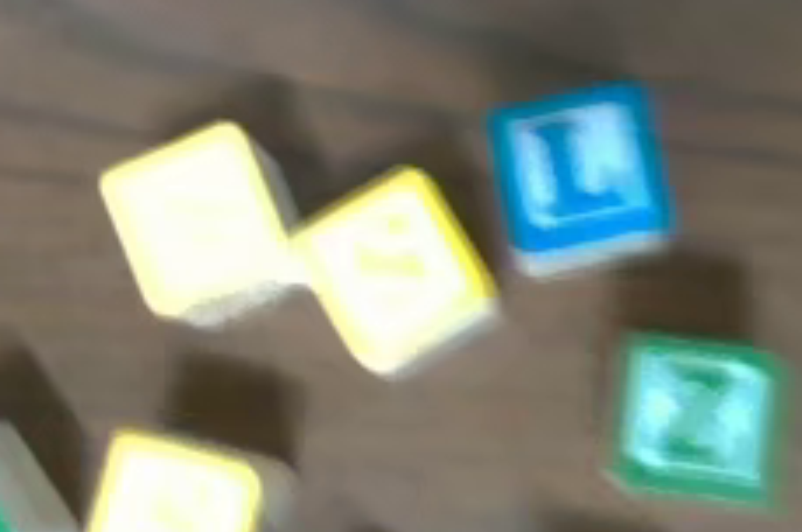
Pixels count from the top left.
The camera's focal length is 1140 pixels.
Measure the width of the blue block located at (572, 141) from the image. 3.2 centimeters
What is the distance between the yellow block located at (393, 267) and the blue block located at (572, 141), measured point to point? 4.3 centimeters
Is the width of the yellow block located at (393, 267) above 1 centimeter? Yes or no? yes
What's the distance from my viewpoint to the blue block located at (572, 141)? 22.5 centimeters
